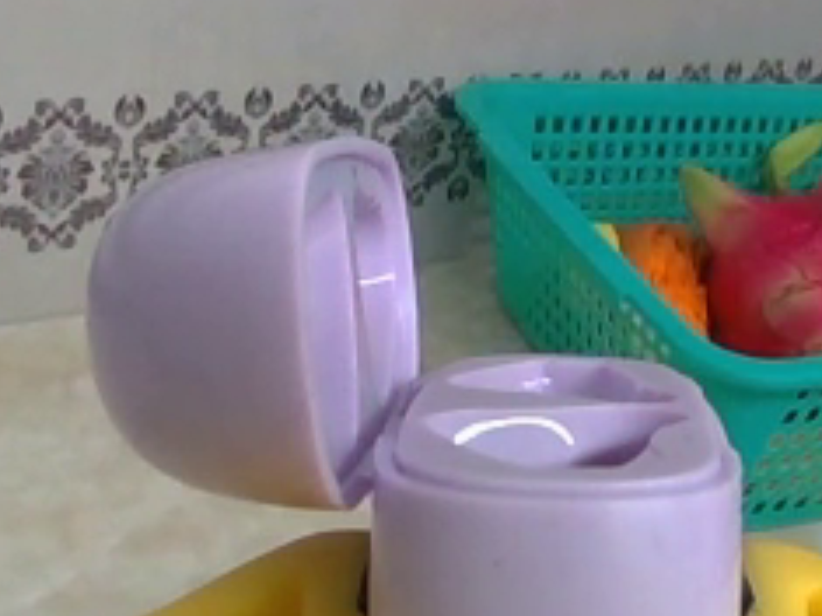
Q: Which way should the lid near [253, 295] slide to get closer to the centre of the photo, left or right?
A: right
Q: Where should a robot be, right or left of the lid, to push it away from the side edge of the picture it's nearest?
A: left
